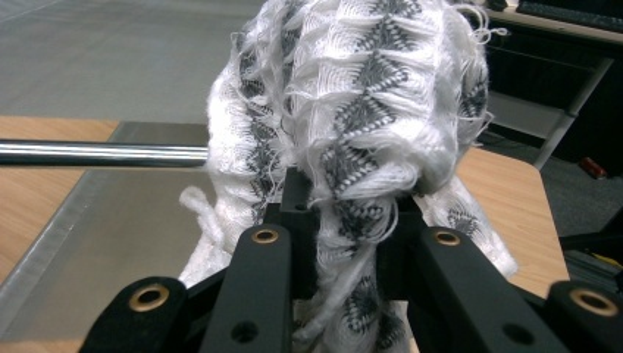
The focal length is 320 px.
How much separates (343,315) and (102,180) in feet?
1.264

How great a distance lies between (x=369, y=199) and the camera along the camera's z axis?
0.074m

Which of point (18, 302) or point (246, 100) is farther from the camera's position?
point (18, 302)

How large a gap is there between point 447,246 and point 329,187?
0.029 m

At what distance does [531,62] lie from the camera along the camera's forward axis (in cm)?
141.0

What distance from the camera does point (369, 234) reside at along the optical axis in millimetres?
77

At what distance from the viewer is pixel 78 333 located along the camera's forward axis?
0.778 feet

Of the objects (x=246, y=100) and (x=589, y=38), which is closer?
(x=246, y=100)

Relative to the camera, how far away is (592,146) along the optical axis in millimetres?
1695

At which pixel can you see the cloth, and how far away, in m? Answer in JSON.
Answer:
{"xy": [368, 94], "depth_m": 0.074}

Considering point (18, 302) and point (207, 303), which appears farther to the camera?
point (18, 302)

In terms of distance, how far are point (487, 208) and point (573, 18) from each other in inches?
43.50

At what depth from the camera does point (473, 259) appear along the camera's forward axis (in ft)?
0.218

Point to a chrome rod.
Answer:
[94,153]

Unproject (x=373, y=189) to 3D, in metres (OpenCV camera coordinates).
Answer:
(0.014, 0.003, 0.072)

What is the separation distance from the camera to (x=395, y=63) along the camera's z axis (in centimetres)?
7.5

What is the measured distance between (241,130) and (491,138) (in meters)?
1.838

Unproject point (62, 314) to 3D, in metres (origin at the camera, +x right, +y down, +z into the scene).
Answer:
(-0.193, 0.107, 0.246)

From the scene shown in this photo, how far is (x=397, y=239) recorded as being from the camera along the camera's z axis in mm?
79
